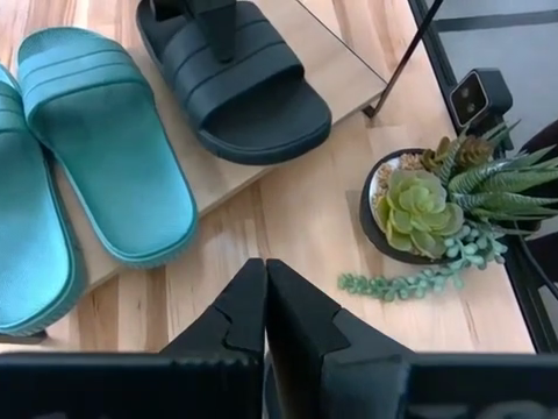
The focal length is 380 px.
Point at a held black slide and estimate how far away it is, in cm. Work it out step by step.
Location: (240, 83)
Edge pixels: (180, 104), (283, 39)
Size in the image = √((283 - 180)² + (104 - 39)²) = 122 px
True size ≈ 9.0 cm
Distance from the camera = focal length × true size / size in the image = 380 × 9.0 / 122 = 28.0 cm
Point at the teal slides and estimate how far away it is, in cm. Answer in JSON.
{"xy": [36, 175], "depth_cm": 29.6}
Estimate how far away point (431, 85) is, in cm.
42.8
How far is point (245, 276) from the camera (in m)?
0.092
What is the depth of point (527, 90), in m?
1.385
